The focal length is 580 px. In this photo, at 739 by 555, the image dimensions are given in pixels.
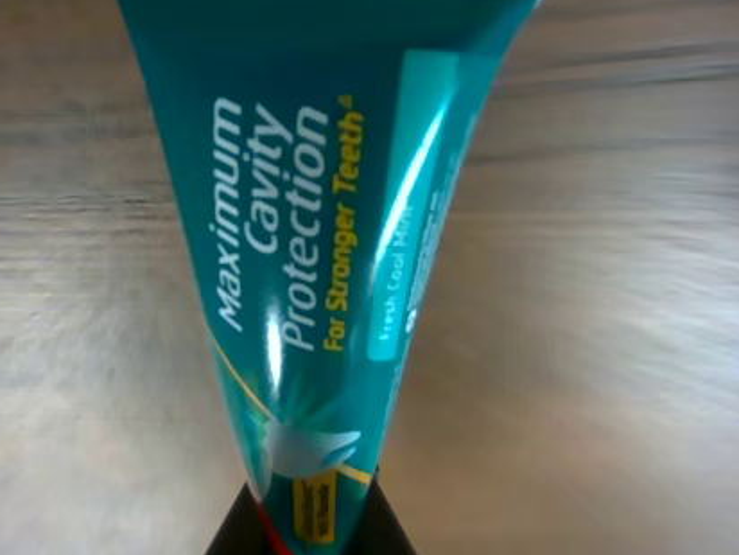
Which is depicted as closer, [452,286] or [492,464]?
[452,286]

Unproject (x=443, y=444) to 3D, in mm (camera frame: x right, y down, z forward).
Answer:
(15, 35, 124)

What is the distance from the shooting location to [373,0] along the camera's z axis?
5.2 cm

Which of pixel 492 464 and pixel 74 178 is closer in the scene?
pixel 74 178

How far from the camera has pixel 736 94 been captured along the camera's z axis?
0.082m

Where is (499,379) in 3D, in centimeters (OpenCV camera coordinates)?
(2.4, 1.9, 11.3)

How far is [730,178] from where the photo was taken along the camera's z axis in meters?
0.090

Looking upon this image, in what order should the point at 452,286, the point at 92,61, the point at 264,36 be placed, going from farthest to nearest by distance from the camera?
the point at 452,286 > the point at 92,61 > the point at 264,36

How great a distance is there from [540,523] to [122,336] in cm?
10.6

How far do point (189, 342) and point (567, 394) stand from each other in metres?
0.073

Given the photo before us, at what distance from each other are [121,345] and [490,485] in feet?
0.281

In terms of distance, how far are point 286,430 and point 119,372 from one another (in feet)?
0.191

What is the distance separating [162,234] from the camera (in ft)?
0.303

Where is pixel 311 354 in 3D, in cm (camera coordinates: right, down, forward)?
(-0.7, 0.8, 6.4)

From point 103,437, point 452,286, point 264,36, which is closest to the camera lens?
point 264,36

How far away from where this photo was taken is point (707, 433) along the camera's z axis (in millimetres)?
123

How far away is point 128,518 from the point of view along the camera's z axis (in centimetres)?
13.9

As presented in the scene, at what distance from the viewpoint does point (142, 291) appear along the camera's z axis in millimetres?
99

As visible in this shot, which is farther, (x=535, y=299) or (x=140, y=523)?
(x=140, y=523)

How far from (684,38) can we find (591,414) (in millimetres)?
71

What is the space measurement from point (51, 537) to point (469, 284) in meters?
0.130

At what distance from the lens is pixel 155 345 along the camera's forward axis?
0.348ft

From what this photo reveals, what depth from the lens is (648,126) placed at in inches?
3.33
